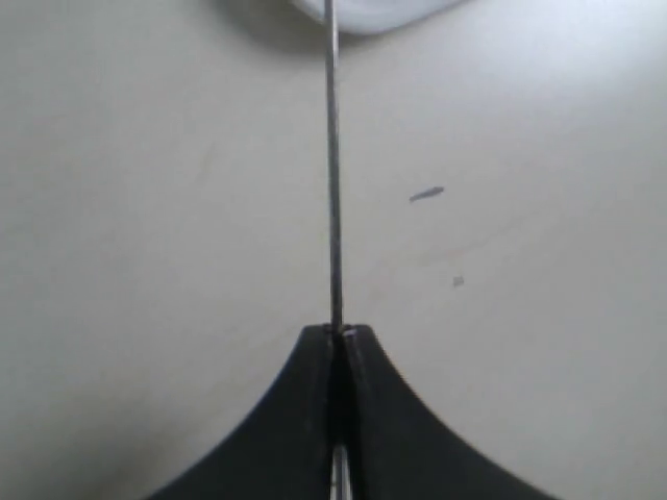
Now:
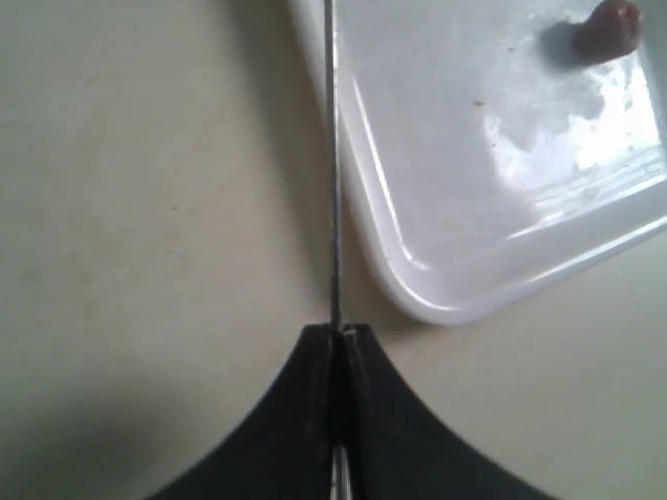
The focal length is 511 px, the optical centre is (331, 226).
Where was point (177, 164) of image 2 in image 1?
out of view
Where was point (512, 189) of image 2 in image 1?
out of view
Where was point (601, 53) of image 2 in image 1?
out of view
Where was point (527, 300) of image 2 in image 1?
[467, 20]
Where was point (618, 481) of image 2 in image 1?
[580, 208]
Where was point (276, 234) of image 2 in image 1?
out of view
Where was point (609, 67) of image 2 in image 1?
out of view
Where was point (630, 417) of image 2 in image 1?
[589, 144]
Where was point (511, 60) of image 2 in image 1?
out of view
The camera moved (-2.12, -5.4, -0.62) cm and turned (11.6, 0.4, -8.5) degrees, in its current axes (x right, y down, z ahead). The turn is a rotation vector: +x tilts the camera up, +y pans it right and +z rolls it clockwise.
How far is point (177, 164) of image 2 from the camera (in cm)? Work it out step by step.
Same point in image 1: out of view, so can't triangulate
Depth ≈ 13.6 cm
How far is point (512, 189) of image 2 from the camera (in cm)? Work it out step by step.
Same point in image 1: out of view, so can't triangulate
Depth ≈ 19.1 cm
